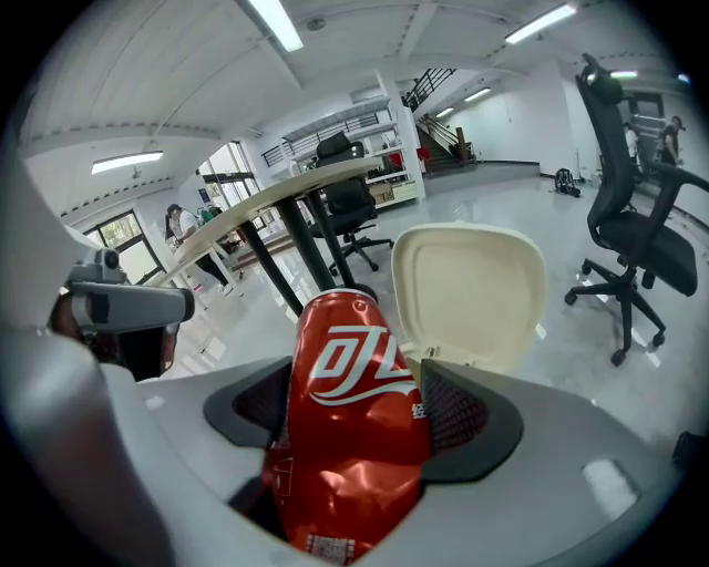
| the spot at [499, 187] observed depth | 240 cm |
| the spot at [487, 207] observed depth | 179 cm |
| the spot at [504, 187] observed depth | 233 cm |
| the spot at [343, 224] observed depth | 117 cm |
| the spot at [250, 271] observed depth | 264 cm |
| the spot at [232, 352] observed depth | 110 cm |
